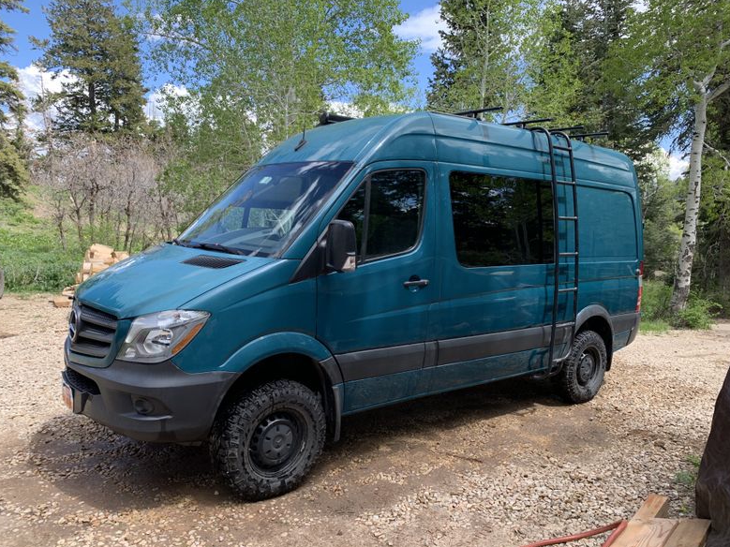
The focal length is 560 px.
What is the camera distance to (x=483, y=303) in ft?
15.9

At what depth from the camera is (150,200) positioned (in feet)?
62.3

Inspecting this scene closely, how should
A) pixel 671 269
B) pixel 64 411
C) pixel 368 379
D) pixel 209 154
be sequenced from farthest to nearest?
pixel 671 269, pixel 209 154, pixel 64 411, pixel 368 379

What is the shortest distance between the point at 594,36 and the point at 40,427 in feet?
93.7

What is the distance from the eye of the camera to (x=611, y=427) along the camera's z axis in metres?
5.44

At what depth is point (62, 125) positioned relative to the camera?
33520 millimetres

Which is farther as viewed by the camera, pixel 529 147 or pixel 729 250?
pixel 729 250

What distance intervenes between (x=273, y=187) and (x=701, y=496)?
348 centimetres

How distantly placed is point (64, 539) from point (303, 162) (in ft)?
9.80

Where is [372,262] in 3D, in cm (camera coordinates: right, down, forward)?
(6, -8, 408)

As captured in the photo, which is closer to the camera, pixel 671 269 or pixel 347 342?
pixel 347 342

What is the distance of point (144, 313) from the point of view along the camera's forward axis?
11.0 feet

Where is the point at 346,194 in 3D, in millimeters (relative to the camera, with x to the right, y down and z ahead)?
(-134, -568, 4006)

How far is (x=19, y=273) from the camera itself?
1280 centimetres

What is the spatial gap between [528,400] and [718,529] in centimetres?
341

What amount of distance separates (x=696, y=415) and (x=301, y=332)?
4.57 metres

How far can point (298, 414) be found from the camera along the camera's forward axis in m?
3.79

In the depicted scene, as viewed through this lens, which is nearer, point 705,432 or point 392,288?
point 392,288

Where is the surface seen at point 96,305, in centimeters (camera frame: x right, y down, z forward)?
(-174, 21, 363)

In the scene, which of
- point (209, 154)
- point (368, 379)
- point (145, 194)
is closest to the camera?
point (368, 379)

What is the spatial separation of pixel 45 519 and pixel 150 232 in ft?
61.1

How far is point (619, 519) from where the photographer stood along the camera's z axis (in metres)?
3.58

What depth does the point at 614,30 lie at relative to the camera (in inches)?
1030
